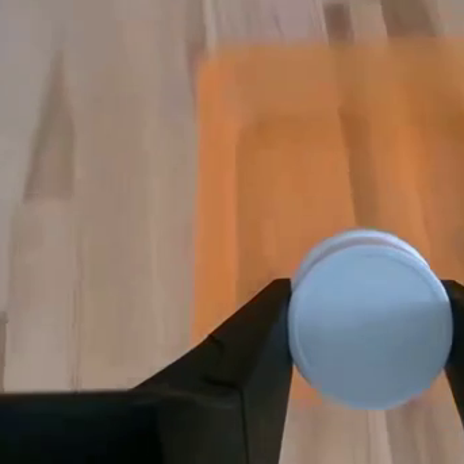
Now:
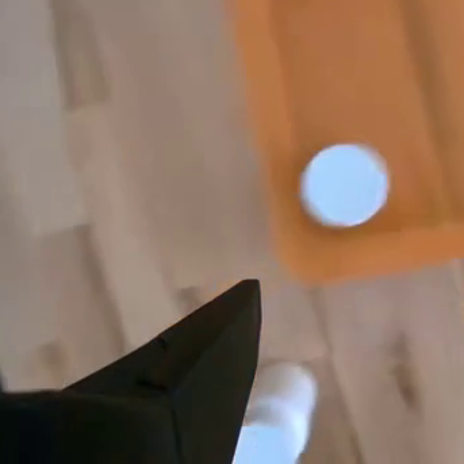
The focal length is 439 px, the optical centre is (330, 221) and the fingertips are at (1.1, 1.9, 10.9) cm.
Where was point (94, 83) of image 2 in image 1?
[58, 181]
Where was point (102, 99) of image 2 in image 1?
[62, 197]
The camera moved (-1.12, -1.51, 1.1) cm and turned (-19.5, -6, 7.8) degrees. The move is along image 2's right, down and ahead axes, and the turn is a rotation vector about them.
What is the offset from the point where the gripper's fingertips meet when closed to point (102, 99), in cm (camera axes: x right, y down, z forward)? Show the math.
In image 1: (62, 197)
Lens distortion: small, but the parallax is too slight for a reliable depth
Depth ≈ 27.9 cm
Right of the camera ≈ -14.7 cm
Down from the camera ≈ -7.9 cm
Offset = (right, down, depth) − fingertips = (-14.7, -7.9, 27.9) − (1.1, 1.9, 10.9) = (-15.8, -9.8, 17.0) cm
Between the fingers? no
